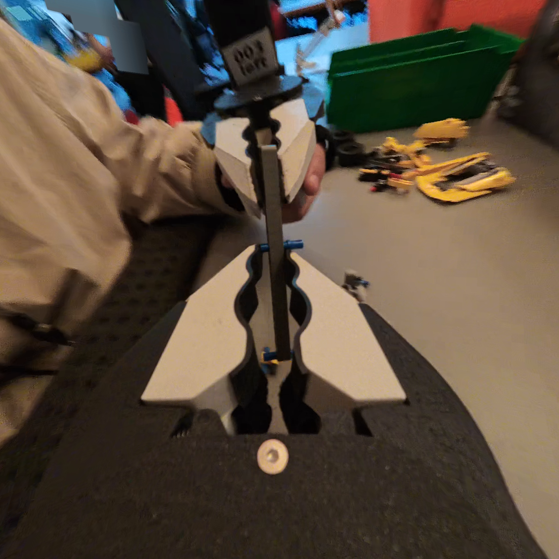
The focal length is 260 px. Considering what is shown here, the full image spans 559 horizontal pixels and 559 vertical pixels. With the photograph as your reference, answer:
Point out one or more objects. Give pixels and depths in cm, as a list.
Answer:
- long dark grey beam (274, 231): 13.3 cm
- green bin (419, 79): 42.7 cm
- grey table (435, 288): 25.3 cm
- beige sleeve (87, 171): 30.8 cm

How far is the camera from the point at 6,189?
24.0 cm

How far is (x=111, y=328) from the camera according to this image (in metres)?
0.26

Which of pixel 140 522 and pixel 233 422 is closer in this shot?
pixel 140 522

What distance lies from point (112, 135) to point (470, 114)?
59.3 centimetres

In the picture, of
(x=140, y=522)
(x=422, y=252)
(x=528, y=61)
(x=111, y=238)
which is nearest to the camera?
(x=140, y=522)

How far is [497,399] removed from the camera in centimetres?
18.5

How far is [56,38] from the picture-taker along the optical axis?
3.25m

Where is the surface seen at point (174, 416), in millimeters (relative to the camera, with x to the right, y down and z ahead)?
(-25, 32, 60)

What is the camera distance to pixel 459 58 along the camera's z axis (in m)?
0.40

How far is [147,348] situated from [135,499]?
0.04 m

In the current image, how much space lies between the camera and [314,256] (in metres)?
0.31

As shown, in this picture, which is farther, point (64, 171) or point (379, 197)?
point (379, 197)

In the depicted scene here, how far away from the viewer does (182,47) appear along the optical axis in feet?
3.85

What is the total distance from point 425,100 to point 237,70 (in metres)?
0.40

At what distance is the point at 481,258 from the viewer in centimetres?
26.8

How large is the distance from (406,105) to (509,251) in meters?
0.34

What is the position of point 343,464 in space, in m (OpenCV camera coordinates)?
(0.012, 0.035, 0.048)
